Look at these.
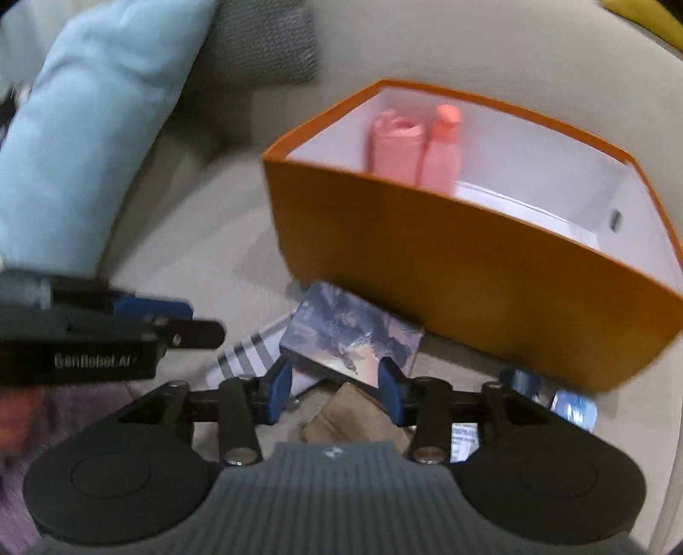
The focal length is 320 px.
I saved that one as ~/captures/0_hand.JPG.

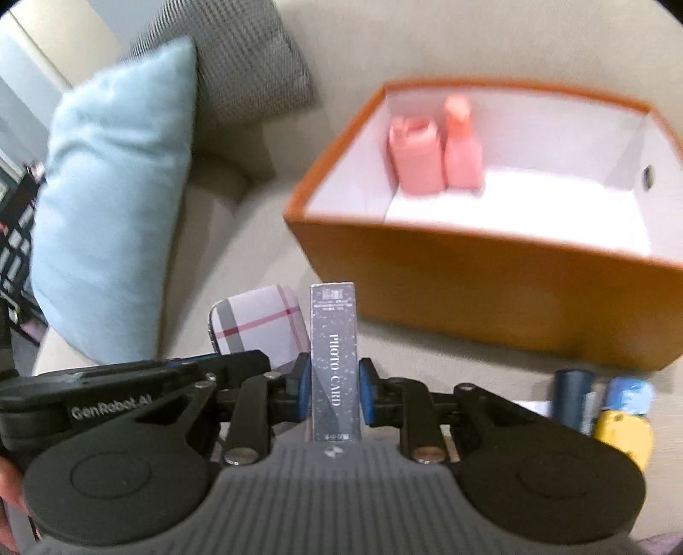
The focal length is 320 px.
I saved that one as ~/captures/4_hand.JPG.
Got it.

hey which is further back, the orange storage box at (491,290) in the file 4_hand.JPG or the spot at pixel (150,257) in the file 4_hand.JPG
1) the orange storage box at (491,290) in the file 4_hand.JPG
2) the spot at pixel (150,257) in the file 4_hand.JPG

2) the spot at pixel (150,257) in the file 4_hand.JPG

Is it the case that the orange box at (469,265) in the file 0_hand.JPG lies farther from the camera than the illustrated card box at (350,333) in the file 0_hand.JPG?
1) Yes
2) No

2) No

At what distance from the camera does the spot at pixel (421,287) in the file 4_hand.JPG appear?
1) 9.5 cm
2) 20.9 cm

2) 20.9 cm

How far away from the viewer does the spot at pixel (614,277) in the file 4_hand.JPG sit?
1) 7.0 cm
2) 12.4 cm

2) 12.4 cm

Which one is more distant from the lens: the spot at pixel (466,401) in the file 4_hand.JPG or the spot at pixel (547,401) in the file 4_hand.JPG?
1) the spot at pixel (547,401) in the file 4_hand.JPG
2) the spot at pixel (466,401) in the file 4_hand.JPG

1) the spot at pixel (547,401) in the file 4_hand.JPG

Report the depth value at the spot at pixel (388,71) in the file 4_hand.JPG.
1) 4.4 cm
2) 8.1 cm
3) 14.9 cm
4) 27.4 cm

4) 27.4 cm

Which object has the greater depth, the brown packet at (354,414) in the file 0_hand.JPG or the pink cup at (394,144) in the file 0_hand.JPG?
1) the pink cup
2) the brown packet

1) the pink cup

